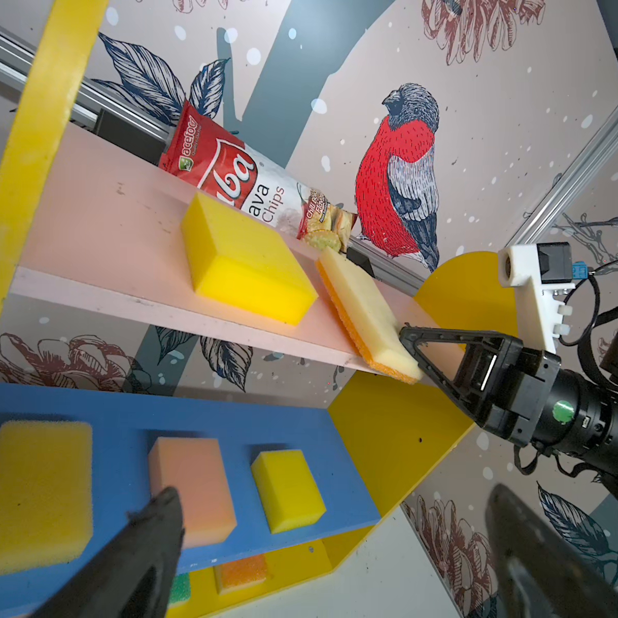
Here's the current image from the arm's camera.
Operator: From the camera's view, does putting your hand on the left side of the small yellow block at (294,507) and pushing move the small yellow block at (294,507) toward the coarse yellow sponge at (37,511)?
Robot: No
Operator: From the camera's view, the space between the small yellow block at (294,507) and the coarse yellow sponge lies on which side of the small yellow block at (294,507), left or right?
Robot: Left
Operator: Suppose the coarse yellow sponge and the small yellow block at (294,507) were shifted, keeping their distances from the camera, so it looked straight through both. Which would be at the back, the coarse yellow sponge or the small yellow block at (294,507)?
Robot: The small yellow block
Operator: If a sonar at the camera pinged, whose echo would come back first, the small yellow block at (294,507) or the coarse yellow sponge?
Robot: The coarse yellow sponge
